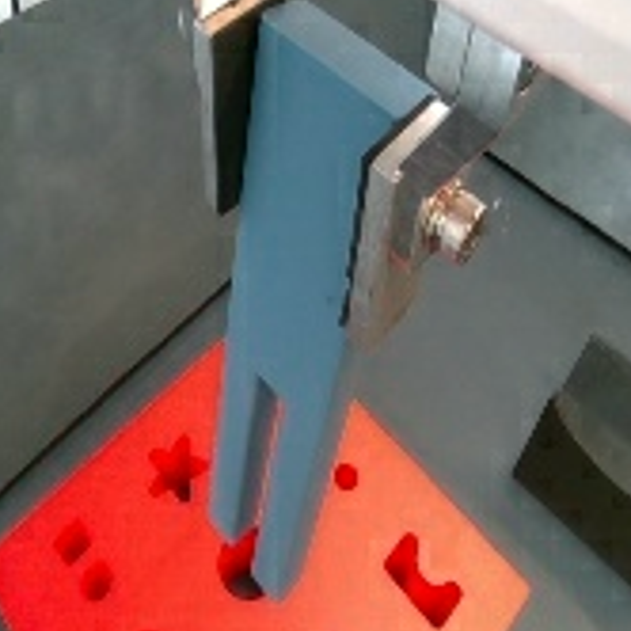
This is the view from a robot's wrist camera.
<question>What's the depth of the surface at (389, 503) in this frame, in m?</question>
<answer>Approximately 0.368m.</answer>
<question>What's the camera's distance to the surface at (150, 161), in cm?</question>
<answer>Approximately 46.4cm.</answer>
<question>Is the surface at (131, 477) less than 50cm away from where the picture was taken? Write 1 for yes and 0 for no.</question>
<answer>1</answer>
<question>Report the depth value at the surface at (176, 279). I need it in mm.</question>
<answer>Approximately 478mm.</answer>
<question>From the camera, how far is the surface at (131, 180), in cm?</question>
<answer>Approximately 45.4cm.</answer>
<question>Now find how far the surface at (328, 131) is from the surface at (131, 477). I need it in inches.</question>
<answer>Approximately 10.9in.</answer>
